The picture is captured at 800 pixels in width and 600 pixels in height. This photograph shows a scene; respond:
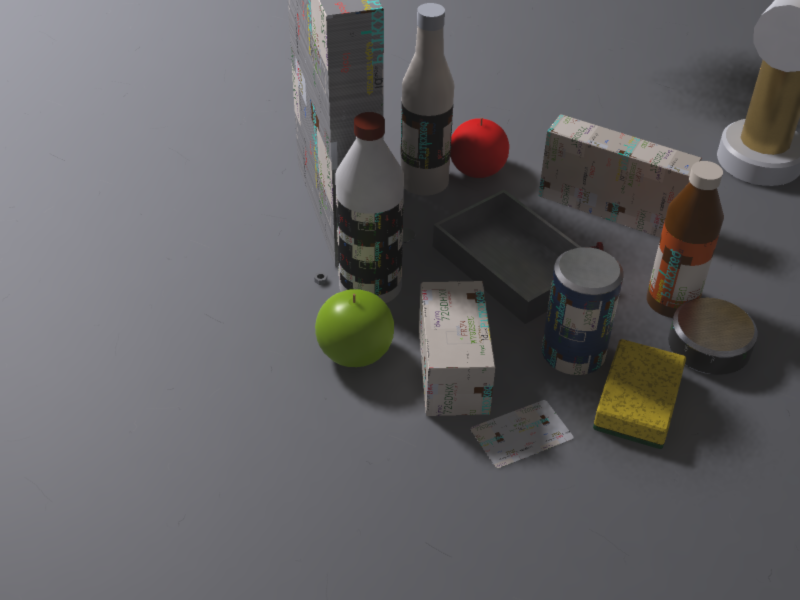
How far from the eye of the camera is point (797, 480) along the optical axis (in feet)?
3.23

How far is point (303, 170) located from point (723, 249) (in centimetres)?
50.4

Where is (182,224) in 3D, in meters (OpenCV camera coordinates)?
(-0.254, -0.088, 1.237)

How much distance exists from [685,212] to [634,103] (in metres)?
0.42

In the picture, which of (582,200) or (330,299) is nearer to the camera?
(330,299)

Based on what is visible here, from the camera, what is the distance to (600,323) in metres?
1.02

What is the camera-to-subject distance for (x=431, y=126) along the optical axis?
1.21m

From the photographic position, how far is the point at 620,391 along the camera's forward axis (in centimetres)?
102.3

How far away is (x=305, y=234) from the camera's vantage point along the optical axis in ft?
4.03

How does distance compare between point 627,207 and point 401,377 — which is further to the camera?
point 627,207

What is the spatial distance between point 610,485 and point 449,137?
46.9cm

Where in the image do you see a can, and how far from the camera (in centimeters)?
(712, 335), 107.0 centimeters

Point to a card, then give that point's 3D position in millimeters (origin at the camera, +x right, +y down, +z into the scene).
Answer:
(521, 433), at (117, 129, 1019)

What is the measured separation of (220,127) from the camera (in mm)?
1378

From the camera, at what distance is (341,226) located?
1.09m

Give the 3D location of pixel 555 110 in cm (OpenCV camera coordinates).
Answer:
(20.8, -25.4, 141.8)

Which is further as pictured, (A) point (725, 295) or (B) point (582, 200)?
(B) point (582, 200)

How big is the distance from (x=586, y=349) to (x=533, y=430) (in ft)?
0.32

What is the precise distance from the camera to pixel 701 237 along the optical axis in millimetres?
1058
